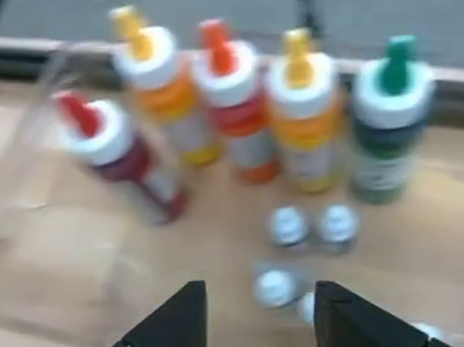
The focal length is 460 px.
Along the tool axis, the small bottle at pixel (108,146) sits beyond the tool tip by 118 millimeters.
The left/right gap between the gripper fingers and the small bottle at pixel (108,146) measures 66 millimeters to the left.
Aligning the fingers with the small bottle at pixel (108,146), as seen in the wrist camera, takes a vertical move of 17 millimeters up.
